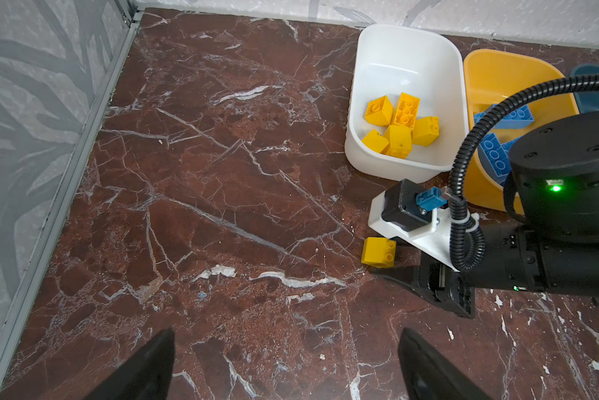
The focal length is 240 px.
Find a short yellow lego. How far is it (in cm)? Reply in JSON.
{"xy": [379, 108], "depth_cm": 37.9}
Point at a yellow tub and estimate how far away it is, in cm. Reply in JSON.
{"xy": [501, 73], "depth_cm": 39.9}
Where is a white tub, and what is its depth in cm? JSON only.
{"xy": [410, 60], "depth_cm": 42.0}
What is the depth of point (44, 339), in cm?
27.3
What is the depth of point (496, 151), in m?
0.33
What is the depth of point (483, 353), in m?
0.29
